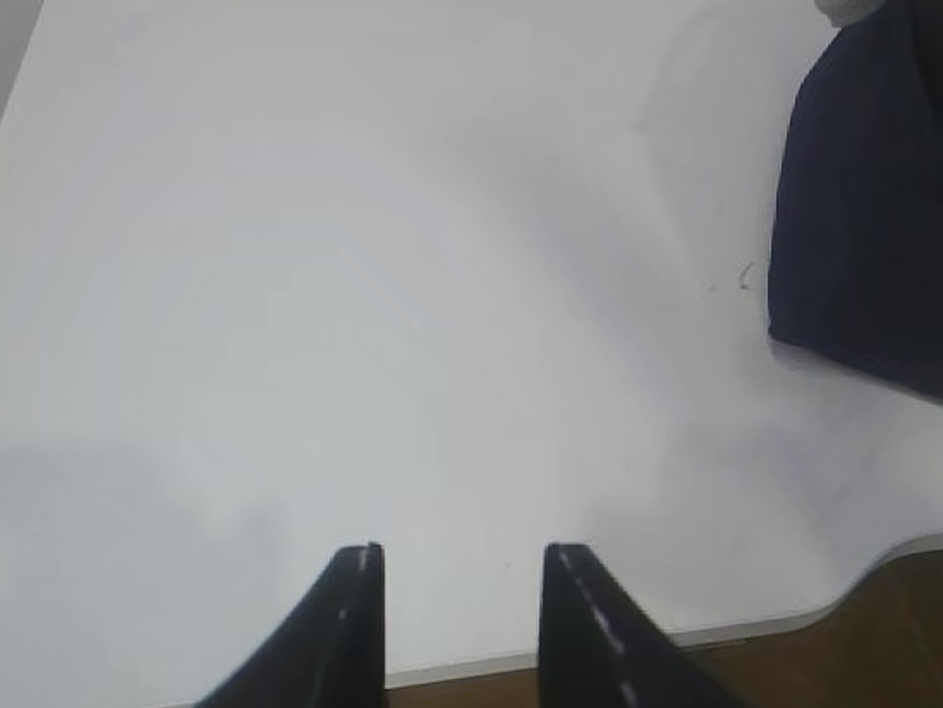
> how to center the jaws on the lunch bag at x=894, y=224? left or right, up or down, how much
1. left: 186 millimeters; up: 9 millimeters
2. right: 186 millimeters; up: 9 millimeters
2
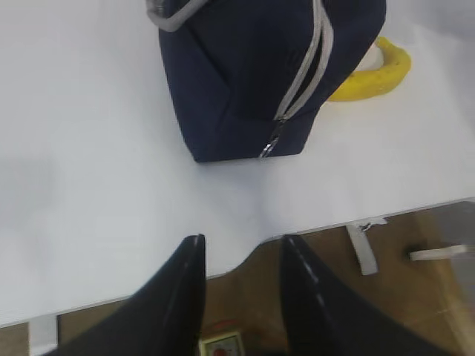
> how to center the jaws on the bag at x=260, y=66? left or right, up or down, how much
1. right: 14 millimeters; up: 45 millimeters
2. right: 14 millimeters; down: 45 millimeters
1
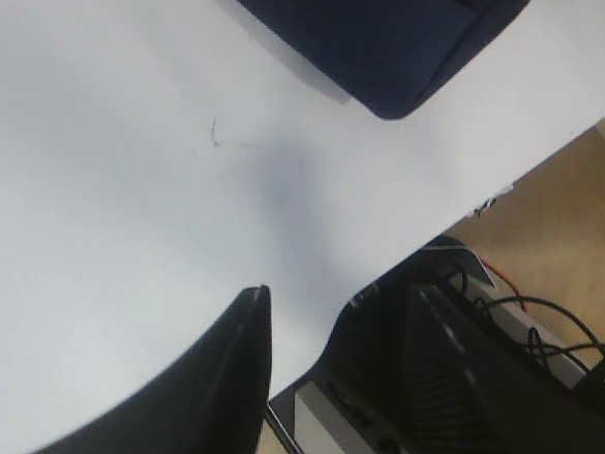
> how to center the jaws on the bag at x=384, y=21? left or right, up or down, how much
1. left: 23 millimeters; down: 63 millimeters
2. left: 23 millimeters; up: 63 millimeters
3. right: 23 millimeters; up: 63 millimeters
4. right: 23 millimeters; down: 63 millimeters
3
